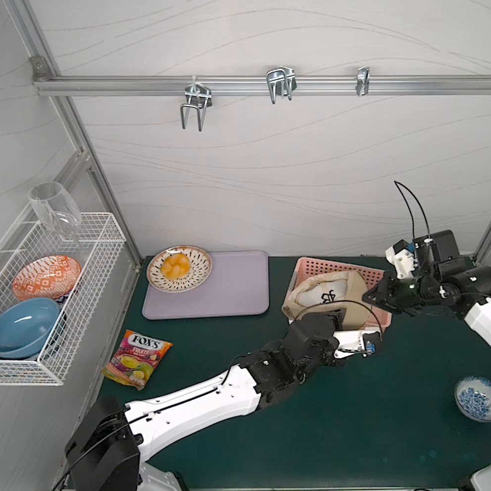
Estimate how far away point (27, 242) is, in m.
0.72
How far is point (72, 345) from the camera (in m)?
0.63
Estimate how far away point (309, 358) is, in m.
0.58
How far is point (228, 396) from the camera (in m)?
0.51
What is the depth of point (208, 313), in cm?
108.5
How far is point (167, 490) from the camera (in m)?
0.58
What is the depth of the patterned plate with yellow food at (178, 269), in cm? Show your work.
True size ≈ 20.3 cm
Endpoints: (146, 269), (210, 269)
Apparent size = 210 - 146 = 64 px
Focal length ≈ 360 px
Distance from the camera = focal length * true size / apparent size = 360 * 20.3 / 64 = 114.2 cm
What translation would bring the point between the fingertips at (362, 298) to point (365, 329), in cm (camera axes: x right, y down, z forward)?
-1.9, 5.4, -12.2
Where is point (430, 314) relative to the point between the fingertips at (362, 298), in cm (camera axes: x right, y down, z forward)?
10.3, 2.8, -11.4
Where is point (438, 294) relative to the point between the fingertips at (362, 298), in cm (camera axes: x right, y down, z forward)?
8.1, -1.0, -20.9
